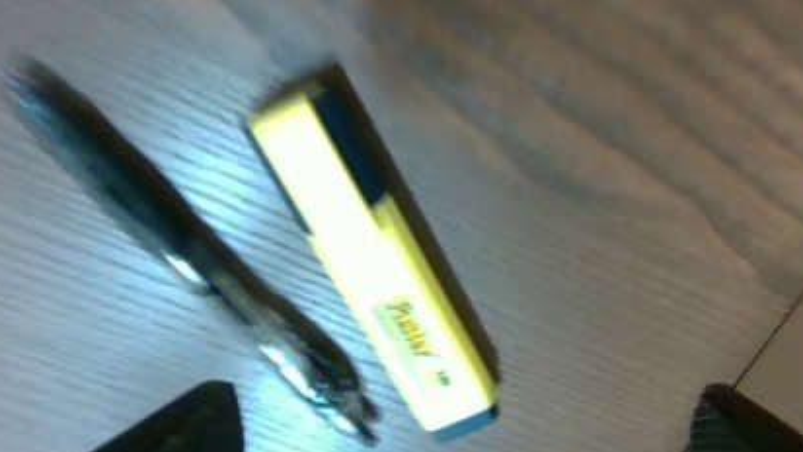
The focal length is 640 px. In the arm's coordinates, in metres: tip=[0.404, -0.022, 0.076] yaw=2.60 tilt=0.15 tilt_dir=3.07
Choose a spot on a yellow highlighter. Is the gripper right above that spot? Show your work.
Yellow highlighter: at (328, 164)
Where the gripper would land: (415, 192)
Error right in the image ≈ -0.022 m
Error up in the image ≈ 0.015 m
Image right, in the arm's axes = (cos(yaw), sin(yaw)) = (cos(2.60), sin(2.60)) = (-0.857, 0.516)
Image up, in the arm's axes = (-sin(yaw), cos(yaw)) = (-0.516, -0.857)
Move = error right · image right + error up · image up = -0.022 · (-0.857, 0.516) + 0.015 · (-0.516, -0.857) = (0.011, -0.024) m
Goal = tip + move = (0.404, -0.022) + (0.011, -0.024) = (0.415, -0.046) m
Distance to move = √(0.011² + (-0.024)²) = 0.026 m
Lined up (within 0.02 m)? 0.026 ≥ 0.02, so no
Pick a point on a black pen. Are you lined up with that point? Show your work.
Black pen: at (90, 147)
Where the gripper would land: (415, 192)
Error right in the image ≈ -0.081 m
Error up in the image ≈ 0.018 m
Image right, in the arm's axes = (cos(yaw), sin(yaw)) = (cos(2.60), sin(2.60)) = (-0.857, 0.516)
Image up, in the arm's axes = (-sin(yaw), cos(yaw)) = (-0.516, -0.857)
Move = error right · image right + error up · image up = -0.081 · (-0.857, 0.516) + 0.018 · (-0.516, -0.857) = (0.060, -0.057) m
Goal = tip + move = (0.404, -0.022) + (0.060, -0.057) = (0.464, -0.079) m
Distance to move = √(0.060² + (-0.057)²) = 0.083 m
Lined up (within 0.02 m)? 0.083 ≥ 0.02, so no
